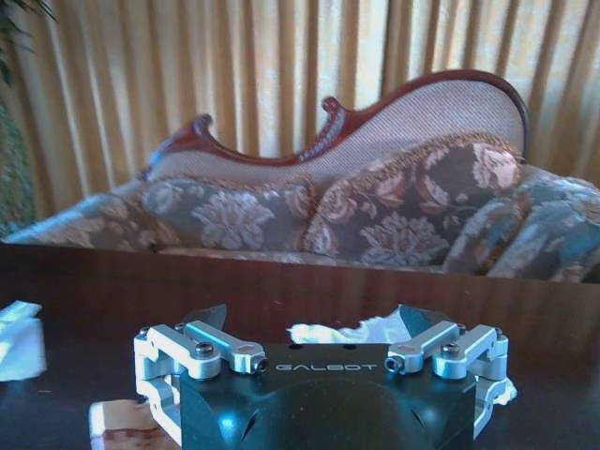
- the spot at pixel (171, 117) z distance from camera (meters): 2.2
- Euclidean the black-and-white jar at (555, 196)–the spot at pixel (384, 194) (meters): not in view
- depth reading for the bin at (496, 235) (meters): not in frame
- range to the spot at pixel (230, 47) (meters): 2.0
